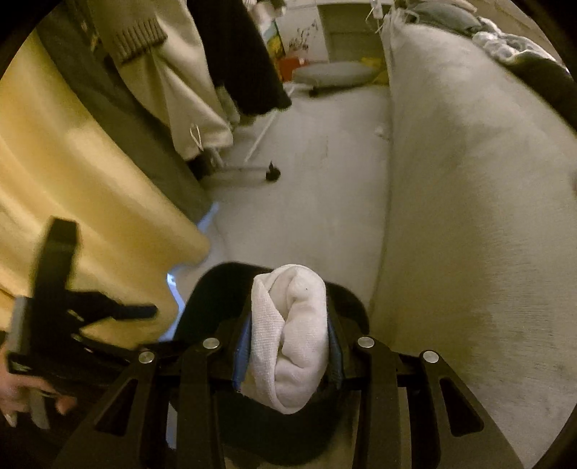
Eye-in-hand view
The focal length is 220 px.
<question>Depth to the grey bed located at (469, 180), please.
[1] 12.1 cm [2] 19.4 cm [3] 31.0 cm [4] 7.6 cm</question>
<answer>1</answer>
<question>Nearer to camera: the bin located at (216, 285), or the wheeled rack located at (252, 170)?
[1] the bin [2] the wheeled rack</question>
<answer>1</answer>
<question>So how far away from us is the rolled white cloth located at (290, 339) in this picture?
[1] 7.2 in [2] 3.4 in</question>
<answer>2</answer>
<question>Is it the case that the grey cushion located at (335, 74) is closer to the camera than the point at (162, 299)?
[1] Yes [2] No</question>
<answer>2</answer>
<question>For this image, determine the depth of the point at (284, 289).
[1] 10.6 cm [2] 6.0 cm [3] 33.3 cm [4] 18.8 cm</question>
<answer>1</answer>
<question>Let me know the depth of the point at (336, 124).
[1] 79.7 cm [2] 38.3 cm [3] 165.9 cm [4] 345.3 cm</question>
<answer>1</answer>
